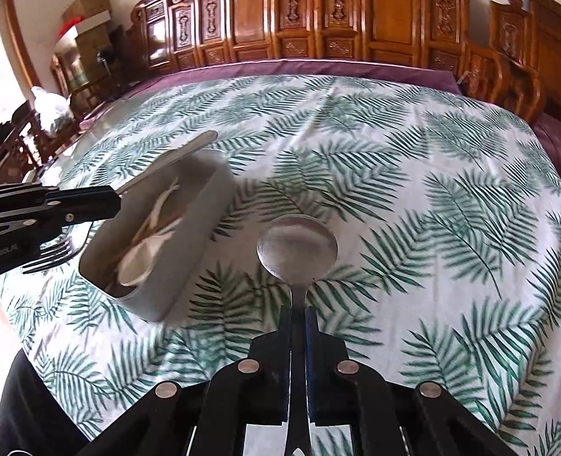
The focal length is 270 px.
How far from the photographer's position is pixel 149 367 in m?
0.208

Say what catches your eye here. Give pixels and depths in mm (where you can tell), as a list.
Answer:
- fork [179, 153]
- grey box [196, 243]: 274 mm
- steel spoon [297, 246]: 140 mm

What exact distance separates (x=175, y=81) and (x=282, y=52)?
0.593 m

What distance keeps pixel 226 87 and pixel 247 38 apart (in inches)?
32.53

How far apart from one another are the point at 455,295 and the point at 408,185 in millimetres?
154

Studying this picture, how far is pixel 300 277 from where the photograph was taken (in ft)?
0.425

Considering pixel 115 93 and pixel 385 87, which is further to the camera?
pixel 115 93

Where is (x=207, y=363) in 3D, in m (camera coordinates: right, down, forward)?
(-0.066, 0.118, 0.206)

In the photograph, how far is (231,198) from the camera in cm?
32.5

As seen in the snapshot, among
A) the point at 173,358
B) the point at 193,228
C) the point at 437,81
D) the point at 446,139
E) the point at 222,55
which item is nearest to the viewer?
the point at 173,358

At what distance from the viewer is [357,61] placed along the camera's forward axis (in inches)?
38.37

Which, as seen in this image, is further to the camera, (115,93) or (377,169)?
(115,93)

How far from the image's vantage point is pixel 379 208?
28.7 centimetres

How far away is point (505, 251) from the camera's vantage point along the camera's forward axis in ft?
0.727

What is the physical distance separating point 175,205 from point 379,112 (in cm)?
38.0

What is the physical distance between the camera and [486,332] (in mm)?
175

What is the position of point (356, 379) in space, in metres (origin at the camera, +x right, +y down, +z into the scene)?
(0.023, 0.046, 0.069)

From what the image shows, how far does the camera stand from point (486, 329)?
0.177 metres
